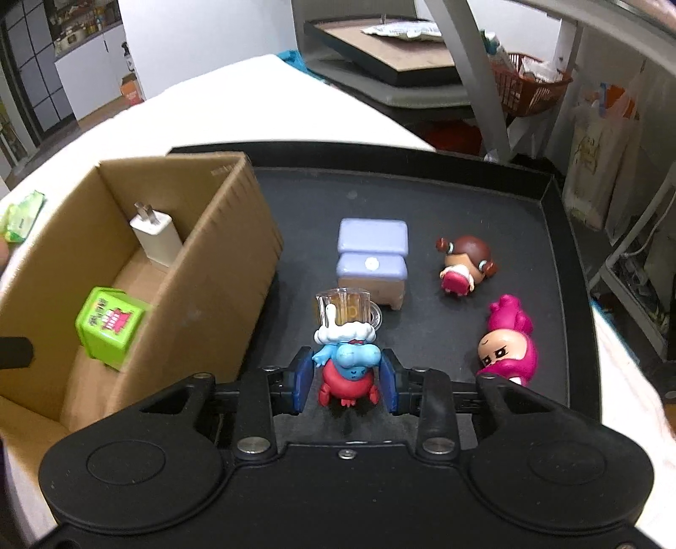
Operator: Let me know the depth of point (452, 328). Use inches.
Robot: roughly 8.0 in
Operator: How far away from the viewer does the green box sit? Use inches. Don't guess: give "NOT_FOUND" if it isn't shown.
Robot: roughly 5.9 in
Operator: Point to a brown-haired doll, then give the depth in inches. Don't guess: give "NOT_FOUND" if it isn't shown.
Robot: (463, 264), 8.0 in
Operator: Give a pixel on a mug, and its distance along the optical axis in inches. Don't guess: give "NOT_FOUND" if it isn't shown.
Robot: (345, 307), 5.4 in
Operator: Where in the image can you see a purple block? Don't guess: give "NOT_FOUND" if it isn't shown.
Robot: (374, 258)
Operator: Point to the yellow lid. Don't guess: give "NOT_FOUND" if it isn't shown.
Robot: NOT_FOUND
